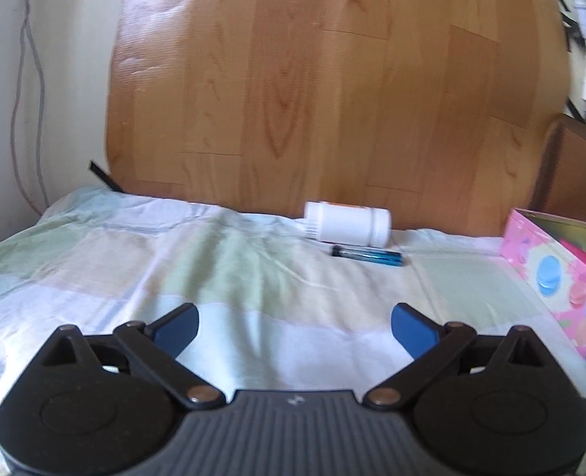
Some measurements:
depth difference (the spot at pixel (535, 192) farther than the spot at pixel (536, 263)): 4.5 inches
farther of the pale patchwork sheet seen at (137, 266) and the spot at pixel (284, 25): The spot at pixel (284, 25)
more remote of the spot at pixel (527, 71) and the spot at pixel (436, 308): The spot at pixel (527, 71)
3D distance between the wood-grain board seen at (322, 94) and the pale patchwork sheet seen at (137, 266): 12.0 inches
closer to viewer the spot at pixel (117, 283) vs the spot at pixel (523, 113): The spot at pixel (117, 283)
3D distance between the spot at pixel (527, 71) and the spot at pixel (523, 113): 2.9 inches
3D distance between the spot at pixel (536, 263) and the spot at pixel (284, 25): 17.4 inches
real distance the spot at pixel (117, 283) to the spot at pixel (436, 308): 11.6 inches
